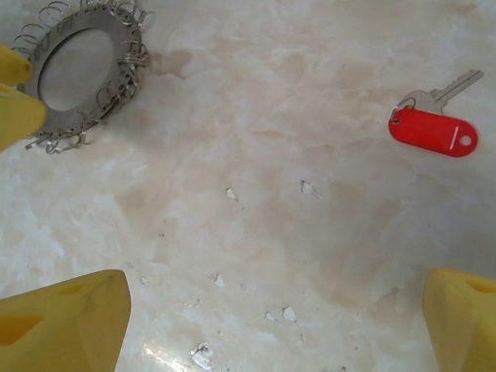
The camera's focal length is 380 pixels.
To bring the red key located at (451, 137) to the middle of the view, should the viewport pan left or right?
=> right
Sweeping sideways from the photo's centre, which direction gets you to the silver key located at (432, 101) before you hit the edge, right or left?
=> right
